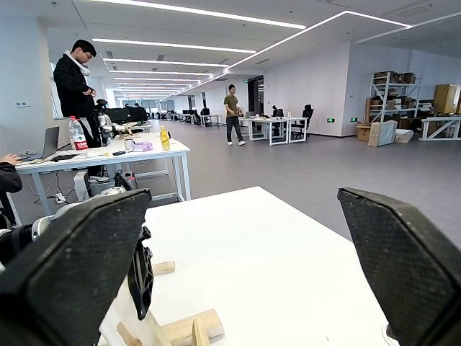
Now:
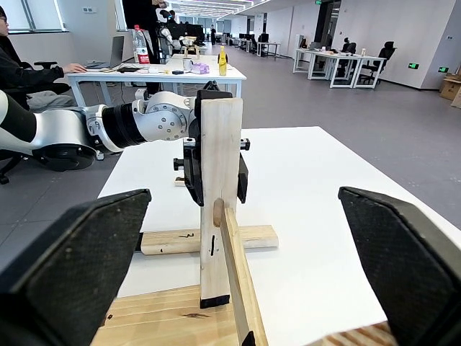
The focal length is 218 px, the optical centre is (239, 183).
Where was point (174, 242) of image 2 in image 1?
out of view
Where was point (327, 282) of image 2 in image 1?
out of view
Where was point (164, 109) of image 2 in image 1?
hidden
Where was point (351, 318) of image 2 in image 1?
out of view
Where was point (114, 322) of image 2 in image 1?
out of view
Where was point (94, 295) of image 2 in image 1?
on the gripper
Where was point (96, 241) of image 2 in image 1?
on the gripper
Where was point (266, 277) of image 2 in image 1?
out of view
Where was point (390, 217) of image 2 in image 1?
on the gripper
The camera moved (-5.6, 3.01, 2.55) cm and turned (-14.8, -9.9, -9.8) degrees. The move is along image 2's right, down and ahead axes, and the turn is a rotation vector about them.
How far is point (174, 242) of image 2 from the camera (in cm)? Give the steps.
Same point in image 1: out of view, so can't triangulate
Depth ~ 33.3 cm
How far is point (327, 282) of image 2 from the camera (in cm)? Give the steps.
Same point in image 1: out of view, so can't triangulate
Depth ~ 31.2 cm
